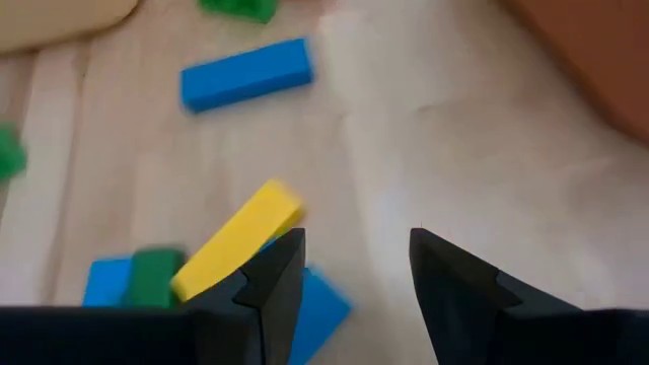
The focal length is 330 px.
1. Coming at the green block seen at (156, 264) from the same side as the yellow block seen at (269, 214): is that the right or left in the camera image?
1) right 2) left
1) right
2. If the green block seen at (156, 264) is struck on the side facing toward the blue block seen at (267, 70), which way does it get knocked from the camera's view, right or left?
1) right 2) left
2) left
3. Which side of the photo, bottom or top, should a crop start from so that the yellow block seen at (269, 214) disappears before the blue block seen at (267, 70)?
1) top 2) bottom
2) bottom
